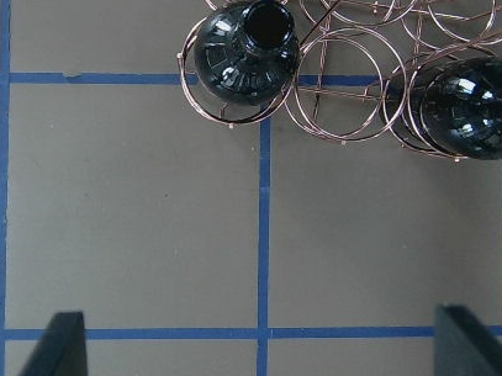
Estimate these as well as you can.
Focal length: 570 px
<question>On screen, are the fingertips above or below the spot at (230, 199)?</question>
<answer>The fingertips appear below the spot at (230, 199) in the picture.</answer>
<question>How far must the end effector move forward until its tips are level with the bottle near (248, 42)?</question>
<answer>About 134mm, forward only.</answer>
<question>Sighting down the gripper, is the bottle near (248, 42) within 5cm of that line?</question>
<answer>no</answer>
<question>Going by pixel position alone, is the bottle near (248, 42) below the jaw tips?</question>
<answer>No.</answer>
